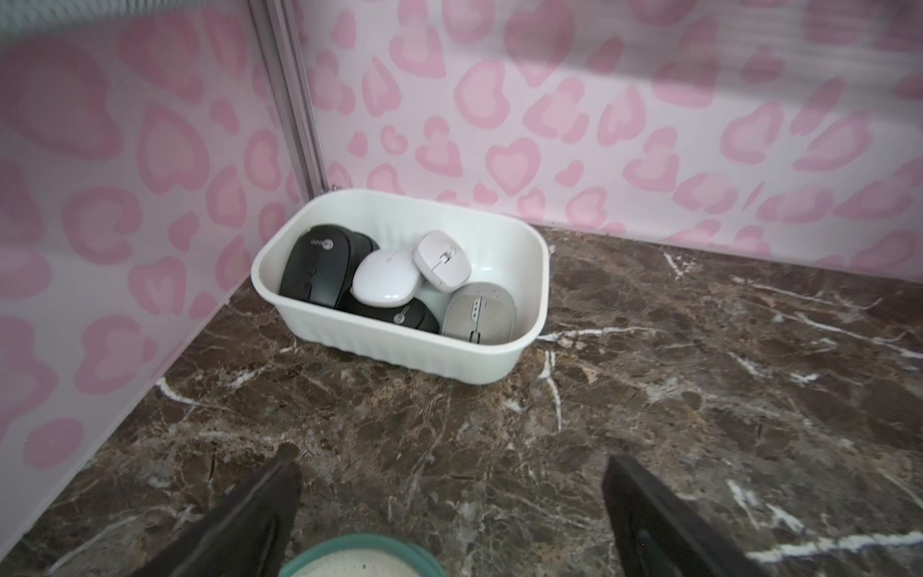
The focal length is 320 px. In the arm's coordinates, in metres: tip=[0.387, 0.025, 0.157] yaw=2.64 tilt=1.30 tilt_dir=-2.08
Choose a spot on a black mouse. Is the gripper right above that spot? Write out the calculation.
Black mouse: at (320, 265)
Where the gripper would land: (441, 571)
Gap right in the image ≈ -0.117 m
Gap up in the image ≈ 0.194 m
Image right, in the arm's axes = (cos(yaw), sin(yaw)) = (cos(2.64), sin(2.64)) = (-0.877, 0.481)
Image up, in the arm's axes = (-sin(yaw), cos(yaw)) = (-0.481, -0.877)
Move = gap right × image right + gap up × image up = -0.117 × (-0.877, 0.481) + 0.194 × (-0.481, -0.877) = (0.009, -0.226) m
Goal = tip + move = (0.387, 0.025) + (0.009, -0.226) = (0.396, -0.201) m
Length of the move = √(0.009² + (-0.226)²) = 0.226 m
Lined up (within 0.02 m)? 0.226 ≥ 0.02, so no
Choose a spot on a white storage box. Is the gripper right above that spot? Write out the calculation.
White storage box: at (399, 352)
Where the gripper would land: (441, 571)
Gap right in the image ≈ -0.037 m
Gap up in the image ≈ 0.122 m
Image right, in the arm's axes = (cos(yaw), sin(yaw)) = (cos(2.64), sin(2.64)) = (-0.877, 0.481)
Image up, in the arm's axes = (-sin(yaw), cos(yaw)) = (-0.481, -0.877)
Move = gap right × image right + gap up × image up = -0.037 × (-0.877, 0.481) + 0.122 × (-0.481, -0.877) = (-0.026, -0.125) m
Goal = tip + move = (0.387, 0.025) + (-0.026, -0.125) = (0.361, -0.100) m
Length of the move = √((-0.026)² + (-0.125)²) = 0.128 m
Lined up (within 0.02 m)? 0.128 ≥ 0.02, so no
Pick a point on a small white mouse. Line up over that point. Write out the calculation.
Small white mouse: at (442, 260)
Where the gripper would land: (441, 571)
Gap right in the image ≈ -0.006 m
Gap up in the image ≈ 0.193 m
Image right, in the arm's axes = (cos(yaw), sin(yaw)) = (cos(2.64), sin(2.64)) = (-0.877, 0.481)
Image up, in the arm's axes = (-sin(yaw), cos(yaw)) = (-0.481, -0.877)
Move = gap right × image right + gap up × image up = -0.006 × (-0.877, 0.481) + 0.193 × (-0.481, -0.877) = (-0.088, -0.172) m
Goal = tip + move = (0.387, 0.025) + (-0.088, -0.172) = (0.299, -0.147) m
Length of the move = √((-0.088)² + (-0.172)²) = 0.193 m
Lined up to begin with (within 0.02 m)? 0.193 ≥ 0.02, so no
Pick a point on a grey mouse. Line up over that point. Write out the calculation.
Grey mouse: at (480, 311)
Where the gripper would land: (441, 571)
Gap right in the image ≈ 0.028 m
Gap up in the image ≈ 0.159 m
Image right, in the arm's axes = (cos(yaw), sin(yaw)) = (cos(2.64), sin(2.64)) = (-0.877, 0.481)
Image up, in the arm's axes = (-sin(yaw), cos(yaw)) = (-0.481, -0.877)
Move = gap right × image right + gap up × image up = 0.028 × (-0.877, 0.481) + 0.159 × (-0.481, -0.877) = (-0.101, -0.126) m
Goal = tip + move = (0.387, 0.025) + (-0.101, -0.126) = (0.286, -0.101) m
Length of the move = √((-0.101)² + (-0.126)²) = 0.161 m
Lined up to begin with (within 0.02 m)? 0.161 ≥ 0.02, so no
